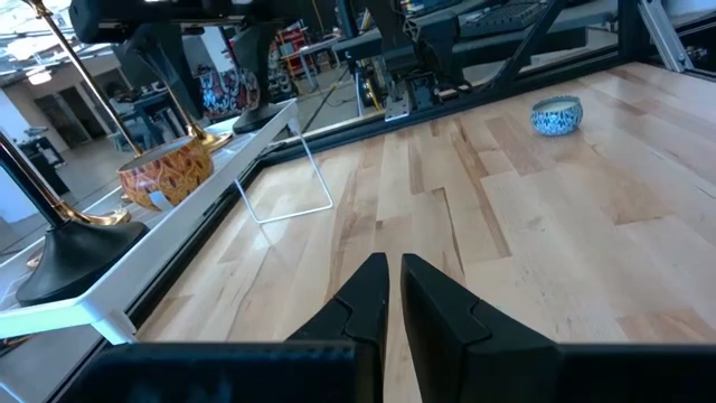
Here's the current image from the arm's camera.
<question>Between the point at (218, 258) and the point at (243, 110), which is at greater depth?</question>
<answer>It would be the point at (218, 258).</answer>
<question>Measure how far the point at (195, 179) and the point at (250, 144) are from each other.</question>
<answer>About 8.1 cm.</answer>
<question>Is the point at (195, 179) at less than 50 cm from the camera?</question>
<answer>yep</answer>
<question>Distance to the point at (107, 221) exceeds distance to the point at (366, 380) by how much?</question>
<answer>That's about 17.9 cm.</answer>
